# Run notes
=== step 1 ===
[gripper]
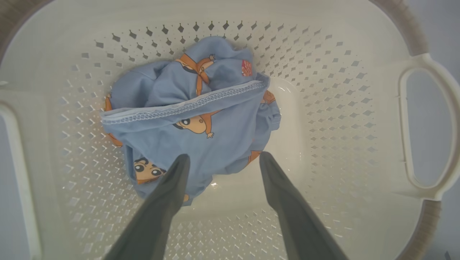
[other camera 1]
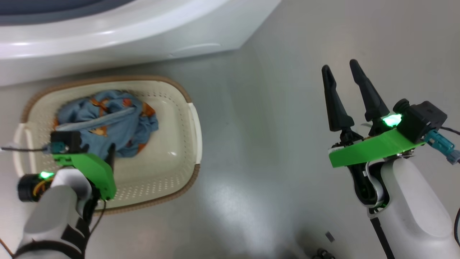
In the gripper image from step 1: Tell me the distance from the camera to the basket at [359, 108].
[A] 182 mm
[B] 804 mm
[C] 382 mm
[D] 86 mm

[A] 182 mm

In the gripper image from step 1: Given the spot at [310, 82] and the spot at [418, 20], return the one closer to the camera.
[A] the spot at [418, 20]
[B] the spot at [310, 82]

[A] the spot at [418, 20]

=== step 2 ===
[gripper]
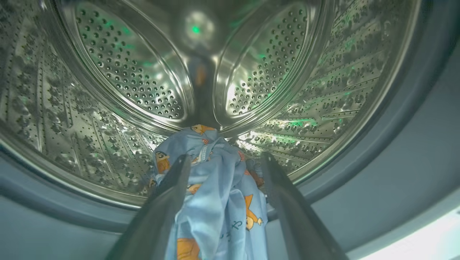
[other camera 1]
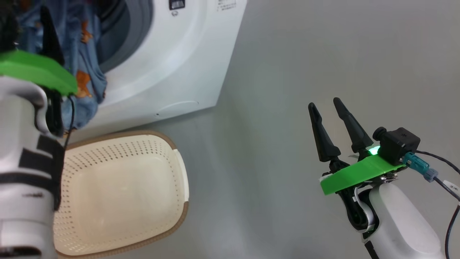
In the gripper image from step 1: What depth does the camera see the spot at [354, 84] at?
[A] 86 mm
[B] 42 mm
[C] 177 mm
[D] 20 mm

[C] 177 mm

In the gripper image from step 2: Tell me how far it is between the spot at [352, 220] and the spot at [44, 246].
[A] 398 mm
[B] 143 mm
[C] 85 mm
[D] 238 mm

[D] 238 mm

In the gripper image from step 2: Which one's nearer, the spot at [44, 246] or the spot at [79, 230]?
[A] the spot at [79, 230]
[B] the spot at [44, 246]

[B] the spot at [44, 246]

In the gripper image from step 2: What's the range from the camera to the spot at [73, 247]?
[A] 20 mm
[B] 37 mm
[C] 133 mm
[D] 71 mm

[C] 133 mm

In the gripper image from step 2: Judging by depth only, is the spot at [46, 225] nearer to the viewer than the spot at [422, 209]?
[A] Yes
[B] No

[B] No

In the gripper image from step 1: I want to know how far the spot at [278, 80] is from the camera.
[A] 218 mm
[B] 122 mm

[A] 218 mm

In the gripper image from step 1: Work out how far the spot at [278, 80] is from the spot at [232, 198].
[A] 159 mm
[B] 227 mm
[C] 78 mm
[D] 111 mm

[A] 159 mm

